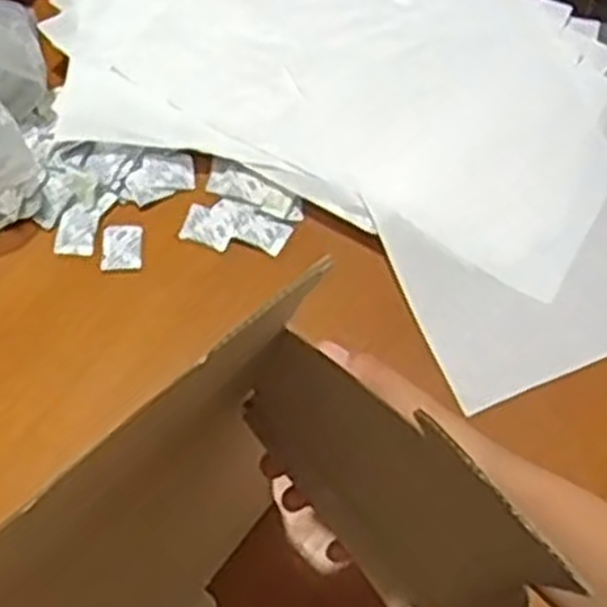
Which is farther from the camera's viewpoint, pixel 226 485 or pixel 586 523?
pixel 226 485

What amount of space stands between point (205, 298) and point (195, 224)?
6.7 centimetres

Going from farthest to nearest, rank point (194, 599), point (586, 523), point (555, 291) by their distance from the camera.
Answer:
point (555, 291)
point (194, 599)
point (586, 523)

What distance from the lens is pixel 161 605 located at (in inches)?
22.98

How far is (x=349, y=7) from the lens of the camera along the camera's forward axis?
82.6 cm

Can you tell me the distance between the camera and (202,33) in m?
0.805

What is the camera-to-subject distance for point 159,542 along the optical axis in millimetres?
586

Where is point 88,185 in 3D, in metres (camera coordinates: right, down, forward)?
(-0.164, -0.091, 0.733)

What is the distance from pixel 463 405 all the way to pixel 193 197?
0.264 metres

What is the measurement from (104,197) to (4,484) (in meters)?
0.229

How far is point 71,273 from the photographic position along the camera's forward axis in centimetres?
70.9

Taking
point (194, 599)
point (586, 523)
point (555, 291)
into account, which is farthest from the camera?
point (555, 291)

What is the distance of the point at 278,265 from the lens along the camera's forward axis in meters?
0.711

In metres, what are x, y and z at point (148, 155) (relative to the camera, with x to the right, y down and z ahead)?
(-0.121, -0.117, 0.743)

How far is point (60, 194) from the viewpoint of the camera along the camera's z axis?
73.5 centimetres

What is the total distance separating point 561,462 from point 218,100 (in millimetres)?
388

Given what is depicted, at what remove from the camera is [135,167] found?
0.743 metres

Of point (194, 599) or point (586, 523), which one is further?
point (194, 599)

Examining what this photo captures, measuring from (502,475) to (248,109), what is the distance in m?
0.441

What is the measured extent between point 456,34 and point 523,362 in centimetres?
31.0

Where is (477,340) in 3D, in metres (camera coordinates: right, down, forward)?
(0.122, 0.025, 0.667)

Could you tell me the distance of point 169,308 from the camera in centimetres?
69.1

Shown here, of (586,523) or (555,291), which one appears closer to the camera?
(586,523)
